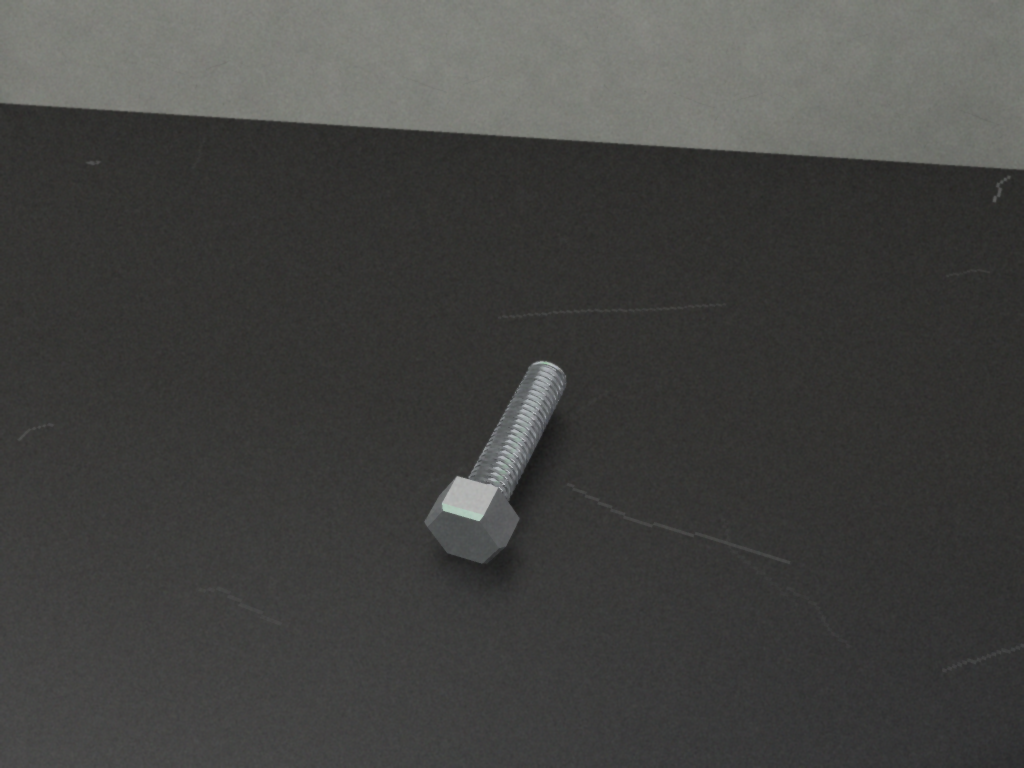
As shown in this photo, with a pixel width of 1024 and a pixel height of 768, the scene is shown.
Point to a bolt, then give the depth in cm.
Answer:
(483,498), 18.1 cm

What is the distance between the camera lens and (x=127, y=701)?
0.170 meters

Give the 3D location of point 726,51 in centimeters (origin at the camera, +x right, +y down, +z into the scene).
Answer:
(4.9, -7.6, 25.8)

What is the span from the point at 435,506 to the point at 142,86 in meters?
0.163

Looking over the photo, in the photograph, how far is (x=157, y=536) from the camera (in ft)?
0.634

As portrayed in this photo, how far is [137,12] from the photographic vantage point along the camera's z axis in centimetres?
27.5

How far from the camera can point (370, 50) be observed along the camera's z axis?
0.272 m

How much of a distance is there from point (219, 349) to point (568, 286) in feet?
0.238

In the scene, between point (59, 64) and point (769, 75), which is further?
point (59, 64)

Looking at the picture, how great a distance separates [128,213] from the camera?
26.2 centimetres

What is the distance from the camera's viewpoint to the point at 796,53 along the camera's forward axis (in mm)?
256

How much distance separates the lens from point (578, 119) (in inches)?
10.88

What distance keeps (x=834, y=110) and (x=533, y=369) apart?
10.9 centimetres

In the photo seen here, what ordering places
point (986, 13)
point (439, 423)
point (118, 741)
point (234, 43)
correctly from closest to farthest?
1. point (118, 741)
2. point (439, 423)
3. point (986, 13)
4. point (234, 43)

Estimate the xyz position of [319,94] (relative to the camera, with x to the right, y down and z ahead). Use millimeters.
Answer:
(-48, -72, 283)

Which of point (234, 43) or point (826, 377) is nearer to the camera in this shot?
point (826, 377)

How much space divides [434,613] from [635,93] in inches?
5.66

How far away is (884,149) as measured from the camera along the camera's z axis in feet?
0.883
